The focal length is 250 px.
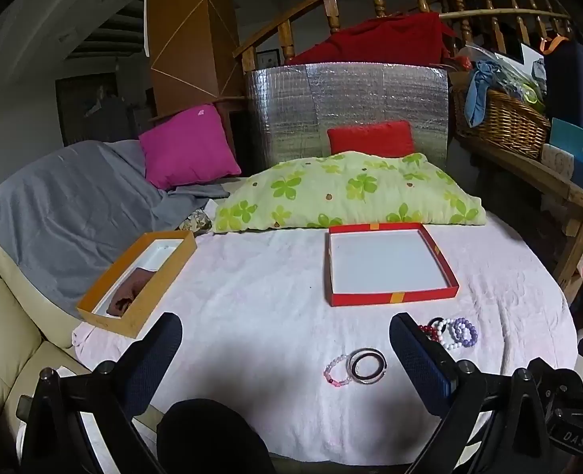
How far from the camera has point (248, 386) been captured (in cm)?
32.4

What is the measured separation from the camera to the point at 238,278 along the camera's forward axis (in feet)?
1.81

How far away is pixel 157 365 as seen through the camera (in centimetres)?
7.7

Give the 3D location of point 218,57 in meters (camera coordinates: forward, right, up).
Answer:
(0.877, -0.332, 0.843)

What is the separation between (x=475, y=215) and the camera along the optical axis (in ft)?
2.01

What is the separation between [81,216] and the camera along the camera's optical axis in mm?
544

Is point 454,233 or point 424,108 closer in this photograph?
point 454,233

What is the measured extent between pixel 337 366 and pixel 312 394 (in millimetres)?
60

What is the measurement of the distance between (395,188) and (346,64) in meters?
0.72

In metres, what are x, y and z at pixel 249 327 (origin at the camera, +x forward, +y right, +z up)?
(0.426, -0.078, -0.166)

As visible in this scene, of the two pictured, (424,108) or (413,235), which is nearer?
(413,235)

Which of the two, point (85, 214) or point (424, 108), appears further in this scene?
point (424, 108)

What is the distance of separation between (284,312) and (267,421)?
21.3 centimetres

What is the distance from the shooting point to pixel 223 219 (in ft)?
2.45

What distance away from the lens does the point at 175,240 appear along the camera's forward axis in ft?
2.25

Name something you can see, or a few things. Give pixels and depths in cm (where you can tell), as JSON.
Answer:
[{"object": "shallow red box", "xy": [389, 298], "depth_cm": 42.1}, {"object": "green clover pillow", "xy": [347, 193], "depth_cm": 69.5}, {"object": "pink bead bracelet", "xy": [338, 372]}, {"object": "dark bangle", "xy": [367, 365]}, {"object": "orange box", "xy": [137, 285], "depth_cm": 46.9}, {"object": "pale pink cloth", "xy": [264, 290], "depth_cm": 51.0}]

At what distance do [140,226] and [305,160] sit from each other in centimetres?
63.0

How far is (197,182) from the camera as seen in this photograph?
933mm
